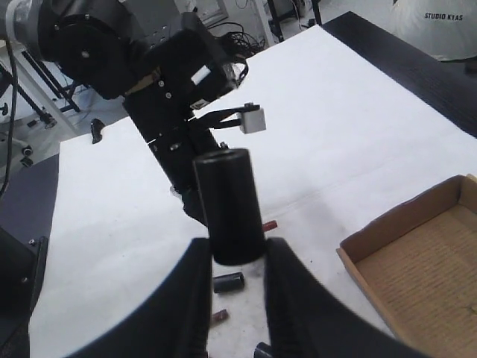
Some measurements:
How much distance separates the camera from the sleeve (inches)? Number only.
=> 4.3
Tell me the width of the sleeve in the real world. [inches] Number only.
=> 0.7
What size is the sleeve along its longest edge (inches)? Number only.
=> 1.4
